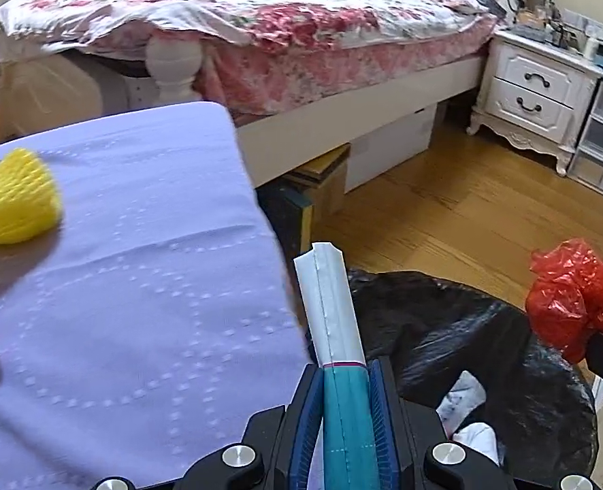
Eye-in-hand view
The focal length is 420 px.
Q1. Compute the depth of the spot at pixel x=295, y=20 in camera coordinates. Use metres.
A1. 0.764 metres

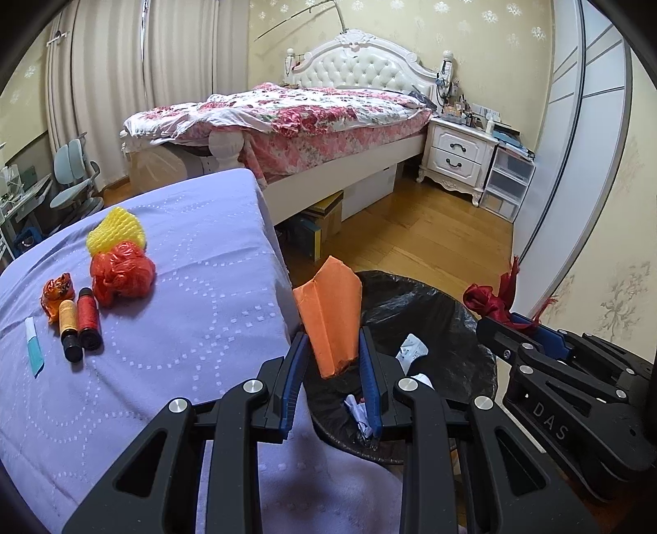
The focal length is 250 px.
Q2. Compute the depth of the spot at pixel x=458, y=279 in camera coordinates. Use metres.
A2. 1.074 metres

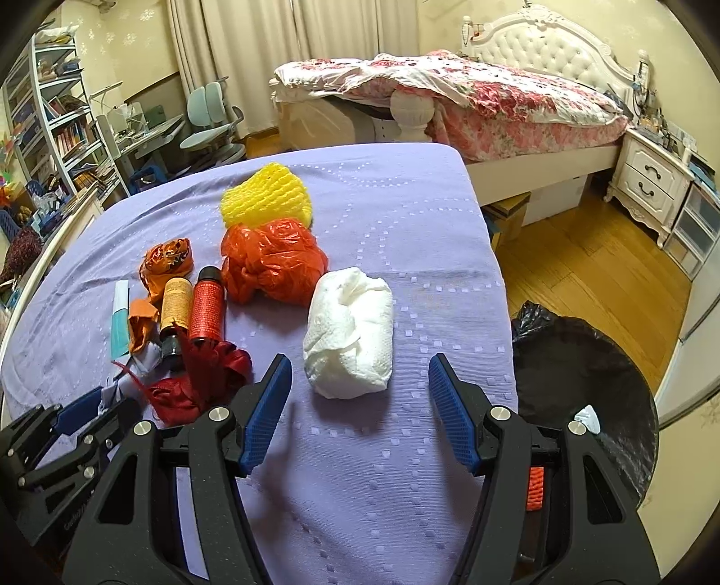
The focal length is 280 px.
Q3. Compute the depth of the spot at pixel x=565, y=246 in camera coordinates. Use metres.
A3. 0.994 metres

